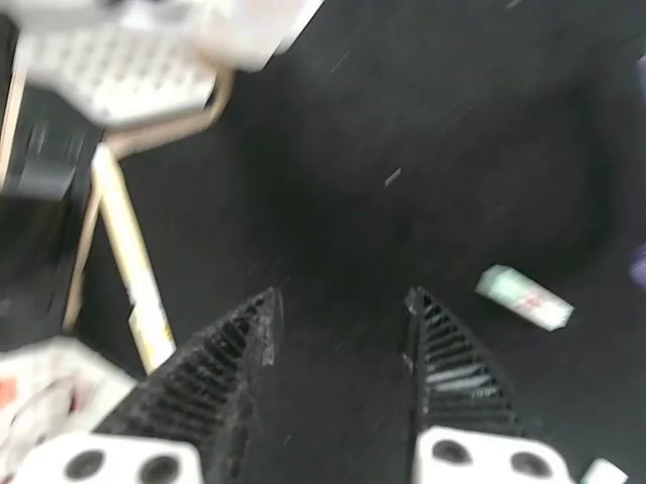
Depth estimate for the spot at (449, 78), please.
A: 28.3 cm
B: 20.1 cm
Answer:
A
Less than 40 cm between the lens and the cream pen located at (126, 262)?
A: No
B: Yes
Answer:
B
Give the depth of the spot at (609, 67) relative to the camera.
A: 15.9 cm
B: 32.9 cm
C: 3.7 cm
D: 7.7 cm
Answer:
B
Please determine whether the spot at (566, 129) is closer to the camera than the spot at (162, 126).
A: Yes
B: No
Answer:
B
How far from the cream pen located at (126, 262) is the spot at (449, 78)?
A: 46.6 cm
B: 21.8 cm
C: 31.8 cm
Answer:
B
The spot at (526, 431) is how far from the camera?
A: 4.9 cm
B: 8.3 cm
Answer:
B
